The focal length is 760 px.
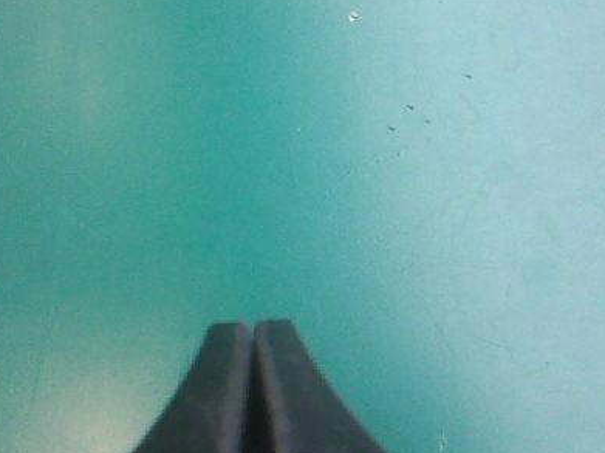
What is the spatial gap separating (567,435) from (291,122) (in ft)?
0.584

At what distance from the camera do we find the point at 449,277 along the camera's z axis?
0.342 m

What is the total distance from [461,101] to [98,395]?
0.216 meters

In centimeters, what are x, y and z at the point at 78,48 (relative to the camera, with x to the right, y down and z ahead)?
(-11.9, -9.5, 39.5)

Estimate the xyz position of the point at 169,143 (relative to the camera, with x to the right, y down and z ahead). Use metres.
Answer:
(-0.066, -0.042, 0.376)

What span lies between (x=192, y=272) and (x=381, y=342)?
0.092 meters

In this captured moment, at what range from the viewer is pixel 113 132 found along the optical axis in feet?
1.252

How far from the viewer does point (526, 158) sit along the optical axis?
0.346 m

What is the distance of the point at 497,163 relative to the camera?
34.7 centimetres

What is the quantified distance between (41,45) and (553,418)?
307 millimetres

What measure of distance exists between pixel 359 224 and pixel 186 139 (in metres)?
0.096

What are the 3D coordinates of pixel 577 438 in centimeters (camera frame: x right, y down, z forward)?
(10.8, 8.4, 32.2)

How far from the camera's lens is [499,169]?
1.138ft

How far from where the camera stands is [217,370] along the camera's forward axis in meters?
0.099

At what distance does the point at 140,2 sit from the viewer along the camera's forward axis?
0.395 m

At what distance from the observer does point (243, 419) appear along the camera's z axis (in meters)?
0.093

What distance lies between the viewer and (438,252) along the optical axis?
0.344 meters

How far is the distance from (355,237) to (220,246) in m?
0.063
